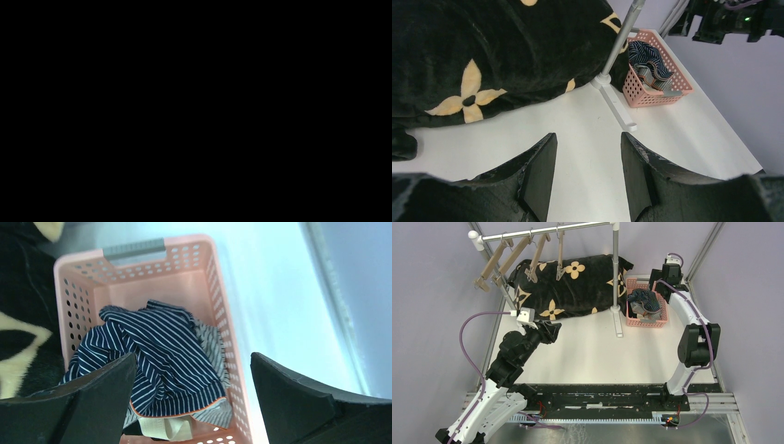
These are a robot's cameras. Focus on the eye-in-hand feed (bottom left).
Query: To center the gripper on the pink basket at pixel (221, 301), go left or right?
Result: Looks like right.
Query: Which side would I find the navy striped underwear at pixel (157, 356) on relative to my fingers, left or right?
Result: Left for the navy striped underwear at pixel (157, 356).
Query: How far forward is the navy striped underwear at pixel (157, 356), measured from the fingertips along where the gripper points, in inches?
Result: About 1.7 in, forward only.
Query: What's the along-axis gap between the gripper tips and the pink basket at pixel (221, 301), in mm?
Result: Roughly 114 mm.
